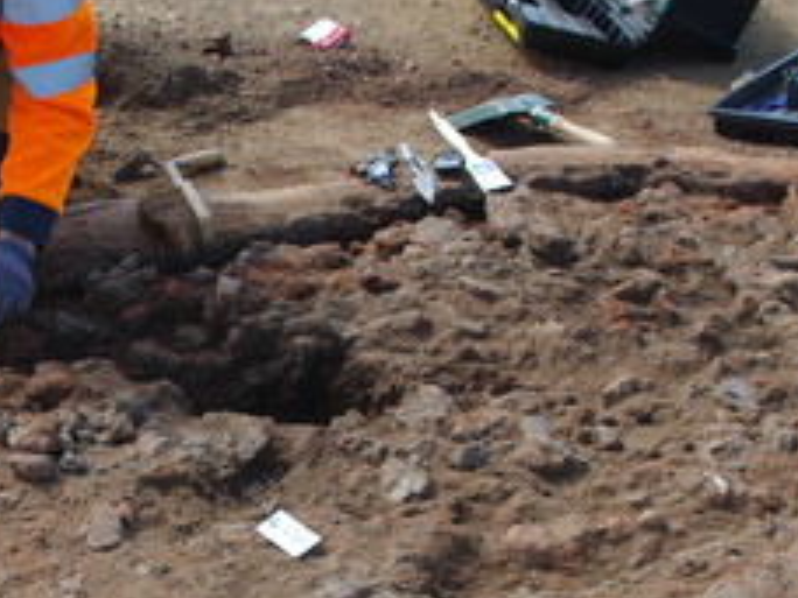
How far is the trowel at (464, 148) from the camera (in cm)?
406.1
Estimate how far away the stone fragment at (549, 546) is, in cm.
299.8
